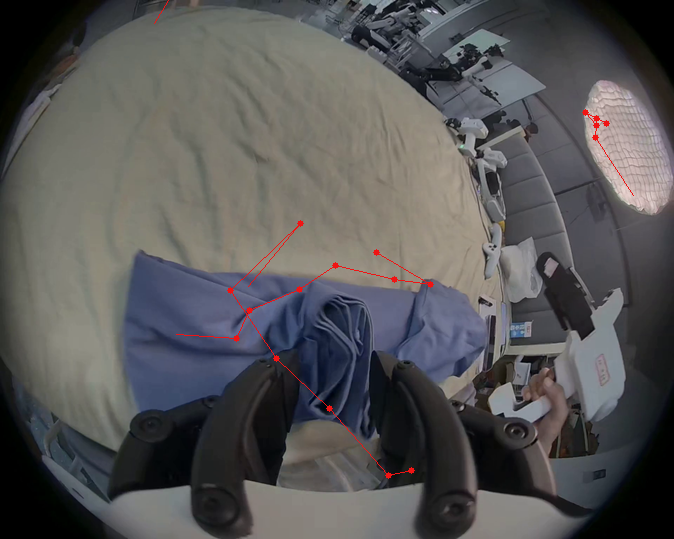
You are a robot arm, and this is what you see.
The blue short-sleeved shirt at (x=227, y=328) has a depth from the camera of 13 centimeters.
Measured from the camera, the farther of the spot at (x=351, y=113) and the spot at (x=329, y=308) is the spot at (x=351, y=113).
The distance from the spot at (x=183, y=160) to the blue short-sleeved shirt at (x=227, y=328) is 16 centimeters.
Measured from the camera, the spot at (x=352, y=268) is 22 centimeters away.
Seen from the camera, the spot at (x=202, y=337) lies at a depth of 12 centimeters.
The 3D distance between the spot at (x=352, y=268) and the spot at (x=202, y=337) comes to 16 centimeters.
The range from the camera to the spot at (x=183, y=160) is 13 centimeters.
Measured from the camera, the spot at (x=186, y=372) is 11 centimeters away.
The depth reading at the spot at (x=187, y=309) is 11 centimeters.
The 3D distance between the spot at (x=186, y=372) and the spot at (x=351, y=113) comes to 42 centimeters.
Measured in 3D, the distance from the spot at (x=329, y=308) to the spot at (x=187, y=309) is 11 centimeters.
